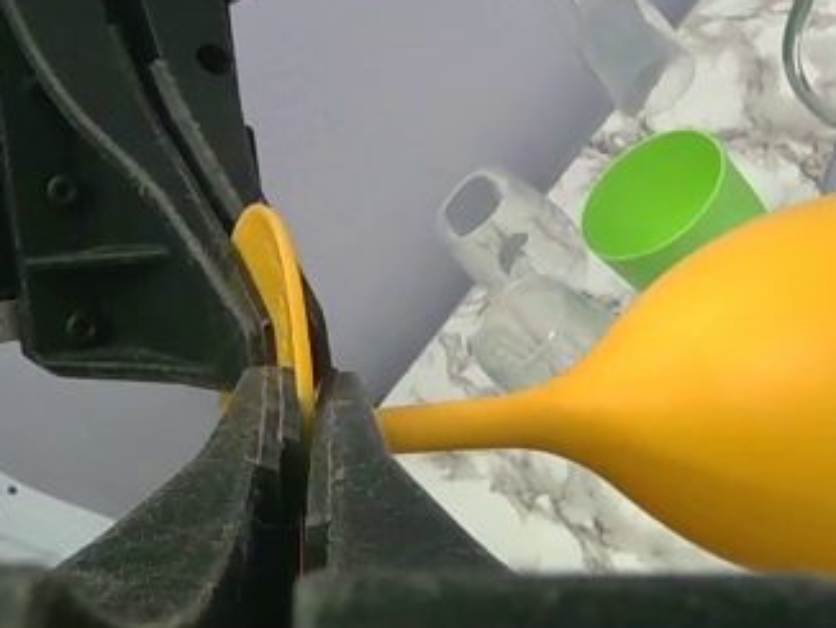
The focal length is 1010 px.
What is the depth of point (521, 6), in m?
0.87
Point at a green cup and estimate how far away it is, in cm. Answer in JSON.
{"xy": [670, 190], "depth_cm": 53.3}
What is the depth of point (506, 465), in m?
0.72
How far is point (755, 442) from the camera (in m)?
0.16
